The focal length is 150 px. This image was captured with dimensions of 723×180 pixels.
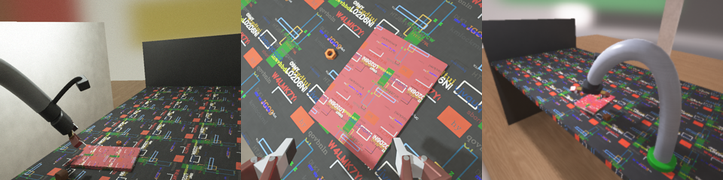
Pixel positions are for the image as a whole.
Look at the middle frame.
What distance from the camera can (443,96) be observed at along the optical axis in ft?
0.729

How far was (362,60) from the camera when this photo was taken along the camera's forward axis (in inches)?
9.62

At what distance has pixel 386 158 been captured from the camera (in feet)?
0.716

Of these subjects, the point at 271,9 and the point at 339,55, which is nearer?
the point at 339,55

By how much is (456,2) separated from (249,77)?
0.391 m

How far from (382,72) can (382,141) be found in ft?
0.331

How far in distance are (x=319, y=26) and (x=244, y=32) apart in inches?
6.49

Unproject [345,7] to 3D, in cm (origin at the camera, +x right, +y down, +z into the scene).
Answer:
(-3.0, -15.5, 28.1)

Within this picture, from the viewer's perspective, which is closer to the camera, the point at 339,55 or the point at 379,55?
the point at 379,55

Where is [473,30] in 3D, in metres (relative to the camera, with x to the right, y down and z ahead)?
(0.175, -0.093, 0.234)

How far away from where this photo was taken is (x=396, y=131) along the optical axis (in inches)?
8.44

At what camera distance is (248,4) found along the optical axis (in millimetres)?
324

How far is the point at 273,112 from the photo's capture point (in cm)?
26.2

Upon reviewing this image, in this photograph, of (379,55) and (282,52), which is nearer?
(379,55)

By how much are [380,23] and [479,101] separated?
7.69 inches

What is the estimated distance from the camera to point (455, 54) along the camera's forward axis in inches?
9.12

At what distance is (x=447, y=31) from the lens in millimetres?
241

